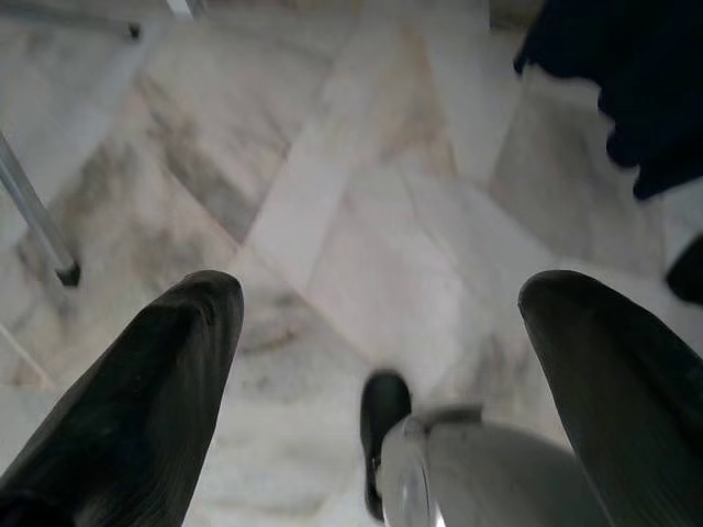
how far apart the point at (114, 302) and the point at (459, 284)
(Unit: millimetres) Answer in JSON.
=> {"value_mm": 512}
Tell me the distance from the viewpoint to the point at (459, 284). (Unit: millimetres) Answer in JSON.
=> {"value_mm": 654}
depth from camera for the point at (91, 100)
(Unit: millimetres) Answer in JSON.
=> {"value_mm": 767}
